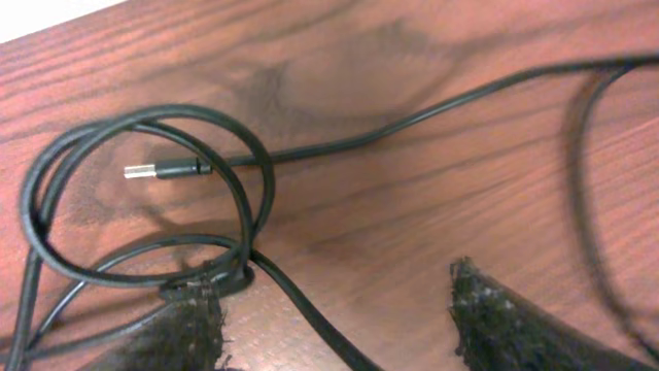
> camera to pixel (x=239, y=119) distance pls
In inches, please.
6.3
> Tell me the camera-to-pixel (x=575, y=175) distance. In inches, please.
6.3
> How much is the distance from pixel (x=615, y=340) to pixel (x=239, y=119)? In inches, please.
7.9
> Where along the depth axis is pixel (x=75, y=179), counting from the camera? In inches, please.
6.1
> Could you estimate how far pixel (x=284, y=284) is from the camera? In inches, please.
5.8
